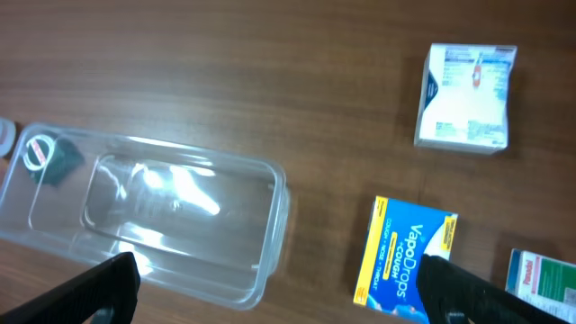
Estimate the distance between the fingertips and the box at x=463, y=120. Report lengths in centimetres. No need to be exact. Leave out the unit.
28
